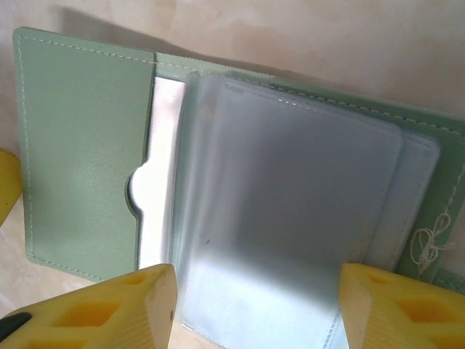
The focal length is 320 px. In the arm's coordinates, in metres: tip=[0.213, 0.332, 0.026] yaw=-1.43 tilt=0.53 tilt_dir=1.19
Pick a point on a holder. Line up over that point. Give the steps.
Holder: pixel (80, 141)
Going straight down, the gripper lands at: (273, 262)
Gap right in the picture ≈ -0.080 m
Gap up in the picture ≈ 0.037 m
Picture right, in the arm's axes = (cos(yaw), sin(yaw)) = (cos(-1.43), sin(-1.43)) = (0.140, -0.990)
Picture up, in the arm's axes = (-sin(yaw), cos(yaw)) = (0.990, 0.140)
Move = gap right × picture right + gap up × picture up = -0.080 × (0.140, -0.990) + 0.037 × (0.990, 0.140) = (0.025, 0.084) m
Goal = tip + move = (0.213, 0.332) + (0.025, 0.084) = (0.238, 0.416) m
Distance to move = √(0.025² + 0.084²) = 0.088 m
Already lined up (within 0.02 m)? 0.088 ≥ 0.02, so no
